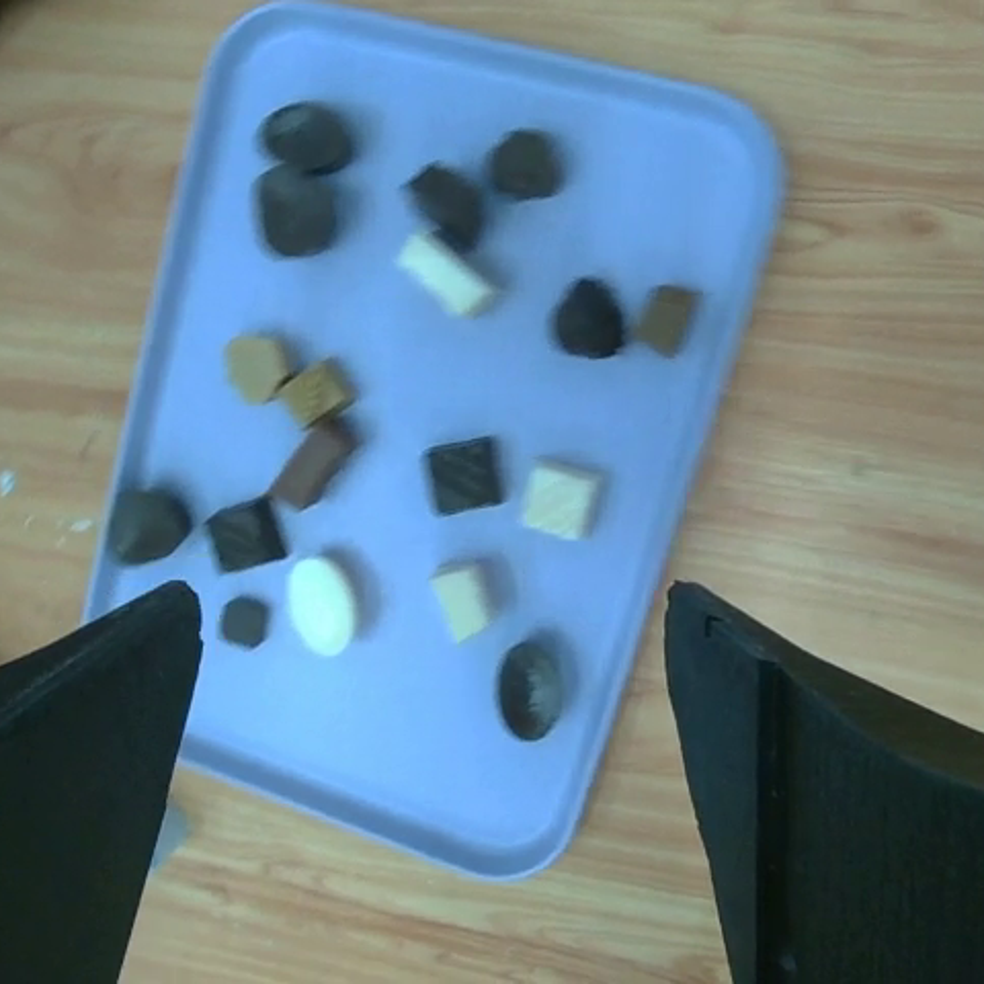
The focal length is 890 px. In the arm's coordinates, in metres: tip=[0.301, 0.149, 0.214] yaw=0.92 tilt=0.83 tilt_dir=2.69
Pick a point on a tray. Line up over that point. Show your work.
Tray: pixel (361, 732)
Spot straight below the gripper: (551, 515)
Error right in the picture ≈ -0.080 m
Error up in the picture ≈ -0.093 m
Picture right, in the arm's axes = (cos(yaw), sin(yaw)) = (cos(0.92), sin(0.92)) = (0.606, 0.796)
Picture up, in the arm's axes = (-sin(yaw), cos(yaw)) = (-0.796, 0.606)
Move = error right × picture right + error up × picture up = -0.080 × (0.606, 0.796) + (-0.093) × (-0.796, 0.606) = (0.026, -0.120) m
Goal = tip + move = (0.301, 0.149) + (0.026, -0.120) = (0.327, 0.029) m
Distance to move = √(0.026² + (-0.120)²) = 0.123 m
Lined up already (within 0.02 m)? 0.123 ≥ 0.02, so no
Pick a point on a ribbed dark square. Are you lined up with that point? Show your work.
Ribbed dark square: pixel (458, 462)
Spot straight below the gripper: (551, 515)
Error right in the picture ≈ -0.035 m
Error up in the picture ≈ 0.020 m
Picture right, in the arm's axes = (cos(yaw), sin(yaw)) = (cos(0.92), sin(0.92)) = (0.606, 0.796)
Picture up, in the arm's axes = (-sin(yaw), cos(yaw)) = (-0.796, 0.606)
Move = error right × picture right + error up × picture up = -0.035 × (0.606, 0.796) + 0.020 × (-0.796, 0.606) = (-0.037, -0.016) m
Goal = tip + move = (0.301, 0.149) + (-0.037, -0.016) = (0.264, 0.133) m
Distance to move = √((-0.037)² + (-0.016)²) = 0.040 m
Lined up (within 0.02 m)? 0.040 ≥ 0.02, so no
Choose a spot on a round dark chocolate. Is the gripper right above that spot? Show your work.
Round dark chocolate: pixel (308, 134)
Spot straight below the gripper: (551, 515)
Error right in the picture ≈ -0.089 m
Error up in the picture ≈ 0.140 m
Picture right, in the arm's axes = (cos(yaw), sin(yaw)) = (cos(0.92), sin(0.92)) = (0.606, 0.796)
Picture up, in the arm's axes = (-sin(yaw), cos(yaw)) = (-0.796, 0.606)
Move = error right × picture right + error up × picture up = -0.089 × (0.606, 0.796) + 0.140 × (-0.796, 0.606) = (-0.165, 0.014) m
Goal = tip + move = (0.301, 0.149) + (-0.165, 0.014) = (0.136, 0.163) m
Distance to move = √((-0.165)² + 0.014²) = 0.166 m
Lined up (within 0.02 m)? 0.166 ≥ 0.02, so no
